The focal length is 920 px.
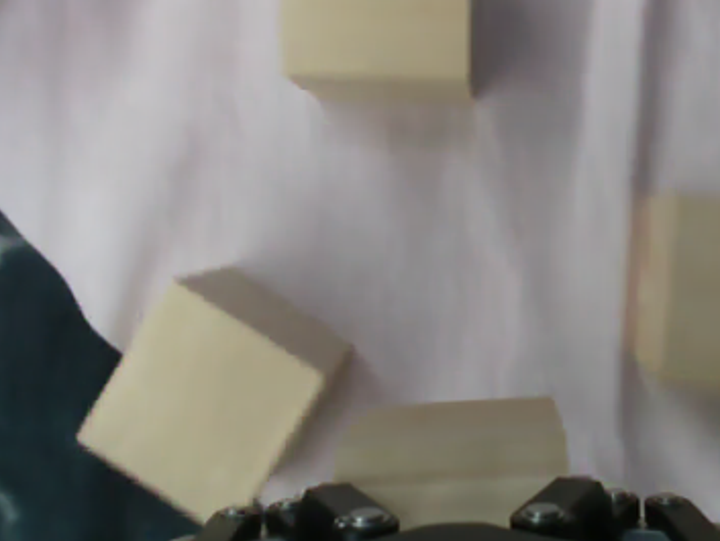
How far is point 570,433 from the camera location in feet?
1.127

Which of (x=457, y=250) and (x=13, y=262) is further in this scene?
(x=13, y=262)

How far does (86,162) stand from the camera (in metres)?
0.364

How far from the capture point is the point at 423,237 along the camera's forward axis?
347 mm

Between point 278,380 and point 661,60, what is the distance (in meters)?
0.179

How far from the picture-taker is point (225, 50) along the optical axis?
35.2 cm

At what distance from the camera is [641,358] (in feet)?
1.098

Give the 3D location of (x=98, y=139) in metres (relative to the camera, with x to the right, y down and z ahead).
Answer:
(-0.098, -0.050, 0.362)

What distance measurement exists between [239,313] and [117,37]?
122 mm

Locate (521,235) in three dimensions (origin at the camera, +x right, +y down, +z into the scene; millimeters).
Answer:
(60, -13, 341)

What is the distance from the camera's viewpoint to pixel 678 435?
0.337m

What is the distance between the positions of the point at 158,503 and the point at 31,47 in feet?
0.588

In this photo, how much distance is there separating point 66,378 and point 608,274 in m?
0.211

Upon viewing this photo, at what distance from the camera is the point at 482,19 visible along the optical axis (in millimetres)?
336

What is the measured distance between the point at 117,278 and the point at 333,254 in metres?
0.083

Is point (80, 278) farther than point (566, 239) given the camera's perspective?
Yes

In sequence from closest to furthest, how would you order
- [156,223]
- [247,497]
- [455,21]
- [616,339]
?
1. [455,21]
2. [247,497]
3. [616,339]
4. [156,223]

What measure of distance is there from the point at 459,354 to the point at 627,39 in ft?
0.436

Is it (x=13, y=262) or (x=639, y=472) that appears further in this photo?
(x=13, y=262)

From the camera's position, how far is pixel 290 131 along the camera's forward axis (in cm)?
35.2

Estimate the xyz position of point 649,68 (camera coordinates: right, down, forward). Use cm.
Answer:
(10.6, -7.5, 32.8)

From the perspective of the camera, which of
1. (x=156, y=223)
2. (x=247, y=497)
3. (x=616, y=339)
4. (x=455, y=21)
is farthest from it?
(x=156, y=223)

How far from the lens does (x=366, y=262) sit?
0.351m
